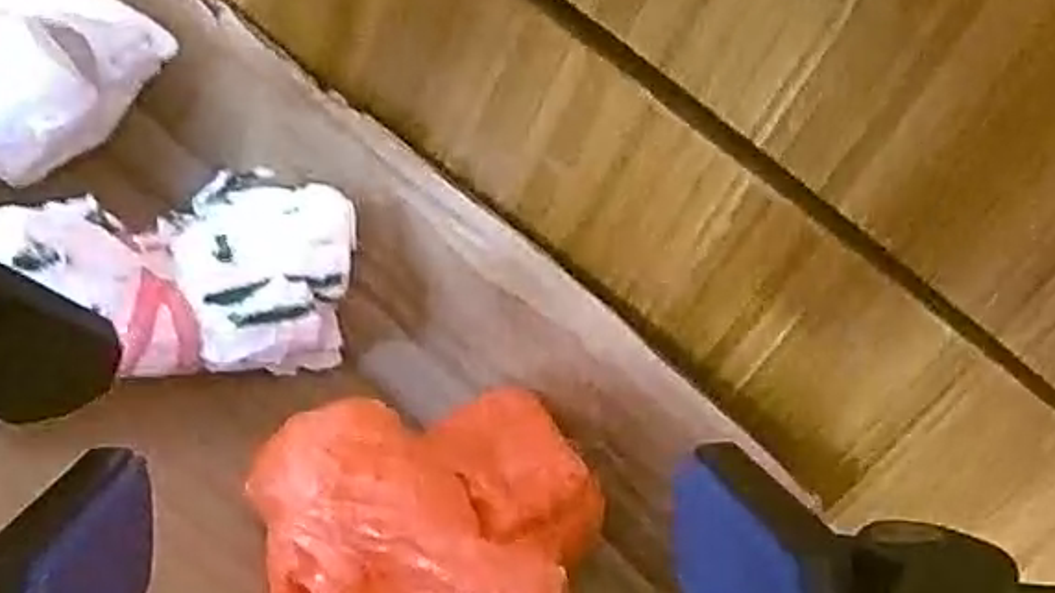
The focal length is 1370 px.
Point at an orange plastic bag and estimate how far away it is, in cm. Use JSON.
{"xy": [418, 553], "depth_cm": 17.5}
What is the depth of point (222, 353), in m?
0.204
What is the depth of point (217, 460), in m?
0.203
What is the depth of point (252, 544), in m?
0.196
